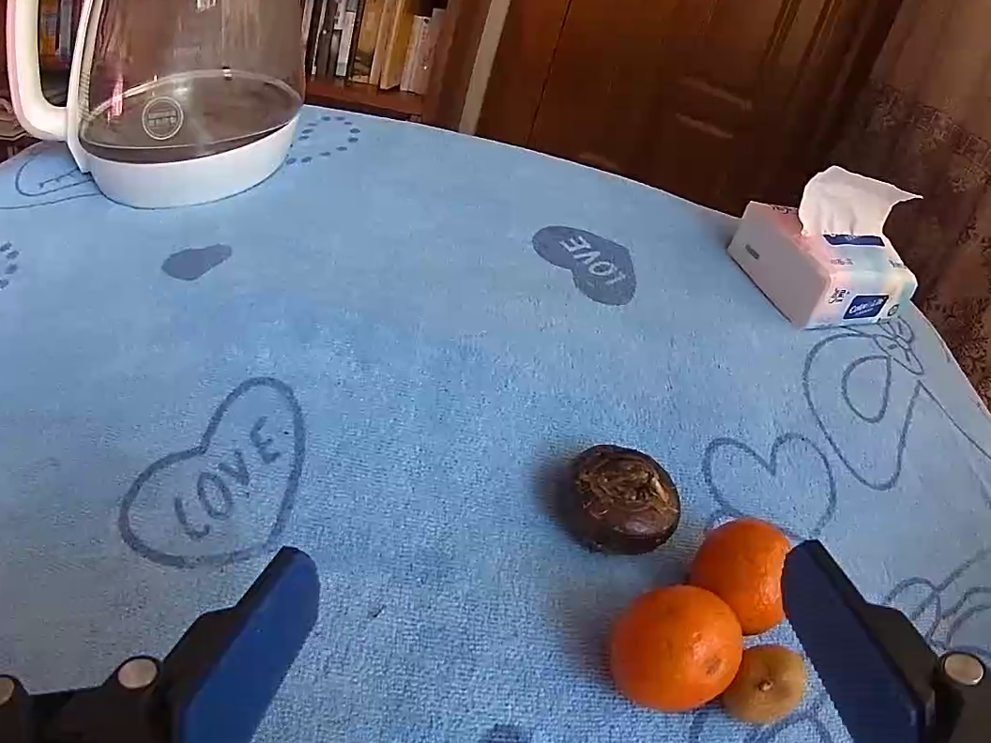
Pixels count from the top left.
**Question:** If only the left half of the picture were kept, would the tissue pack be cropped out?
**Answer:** yes

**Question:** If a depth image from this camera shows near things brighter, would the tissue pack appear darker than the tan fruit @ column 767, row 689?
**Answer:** yes

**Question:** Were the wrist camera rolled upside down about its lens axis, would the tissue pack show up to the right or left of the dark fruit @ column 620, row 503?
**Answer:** left

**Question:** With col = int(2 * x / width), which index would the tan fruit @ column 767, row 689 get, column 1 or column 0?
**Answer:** column 1

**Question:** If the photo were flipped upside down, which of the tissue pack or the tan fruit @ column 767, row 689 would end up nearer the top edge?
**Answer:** the tan fruit

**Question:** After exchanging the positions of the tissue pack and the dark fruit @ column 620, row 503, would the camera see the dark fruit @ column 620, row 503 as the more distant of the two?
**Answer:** yes

